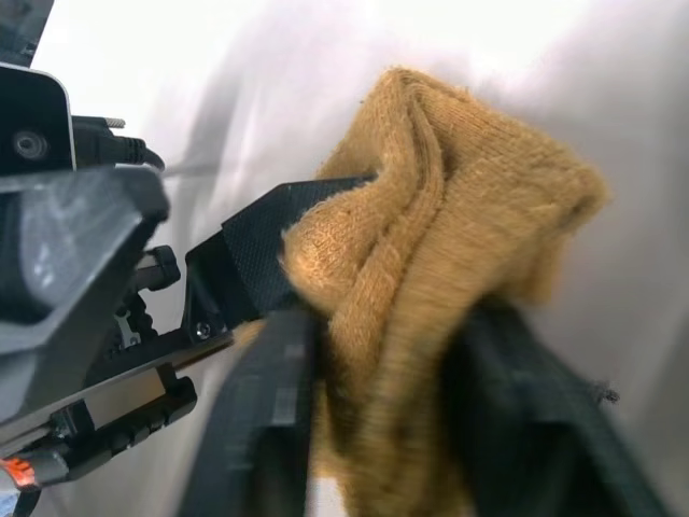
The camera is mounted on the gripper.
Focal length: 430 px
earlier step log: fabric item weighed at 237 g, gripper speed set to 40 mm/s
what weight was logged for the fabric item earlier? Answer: 237 g
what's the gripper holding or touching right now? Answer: a mustard-brown piece of fabric
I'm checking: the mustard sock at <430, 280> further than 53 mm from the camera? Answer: yes
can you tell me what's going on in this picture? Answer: robot grippers are handling a crumpled mustard-brown piece of fabric over a pale white surface.
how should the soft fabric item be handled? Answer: grip it gently and avoid snagging or overstretching it
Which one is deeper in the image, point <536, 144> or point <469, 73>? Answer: point <469, 73>
